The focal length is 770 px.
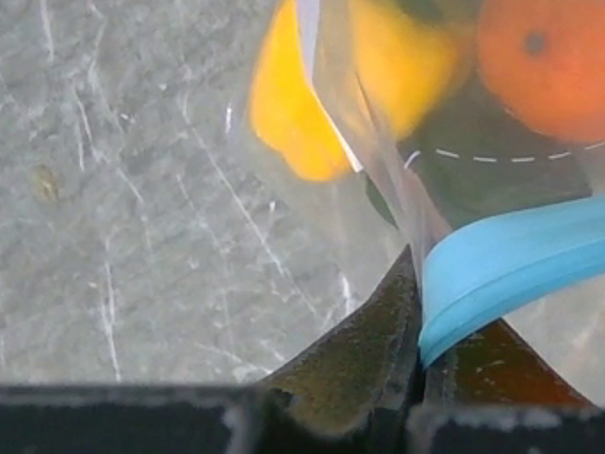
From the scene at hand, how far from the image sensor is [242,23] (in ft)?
1.163

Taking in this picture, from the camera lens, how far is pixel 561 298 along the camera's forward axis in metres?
0.344

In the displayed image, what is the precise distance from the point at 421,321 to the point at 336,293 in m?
0.285

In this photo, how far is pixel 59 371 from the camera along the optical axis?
0.467 meters

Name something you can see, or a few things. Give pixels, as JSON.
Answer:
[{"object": "orange ball", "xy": [579, 36]}, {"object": "yellow pepper", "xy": [398, 68]}]

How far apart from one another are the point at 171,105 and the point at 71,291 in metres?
0.124

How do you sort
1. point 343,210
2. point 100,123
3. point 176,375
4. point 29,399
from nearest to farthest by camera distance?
point 29,399 < point 343,210 < point 100,123 < point 176,375

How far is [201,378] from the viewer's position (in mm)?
433

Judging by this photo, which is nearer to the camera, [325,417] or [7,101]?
[325,417]

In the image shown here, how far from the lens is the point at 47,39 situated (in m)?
0.394

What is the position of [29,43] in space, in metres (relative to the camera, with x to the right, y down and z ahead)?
(-0.128, -0.089, 0.398)

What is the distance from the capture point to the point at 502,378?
0.081 meters

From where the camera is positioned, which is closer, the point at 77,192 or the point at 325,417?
the point at 325,417

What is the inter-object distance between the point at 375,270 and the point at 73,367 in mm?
188

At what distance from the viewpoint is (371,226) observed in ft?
1.202

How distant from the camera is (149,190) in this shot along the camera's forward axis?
15.89 inches

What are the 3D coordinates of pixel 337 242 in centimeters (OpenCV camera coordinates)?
(1.8, 0.7, 37.6)

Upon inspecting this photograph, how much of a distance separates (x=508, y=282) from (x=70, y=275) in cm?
37.1
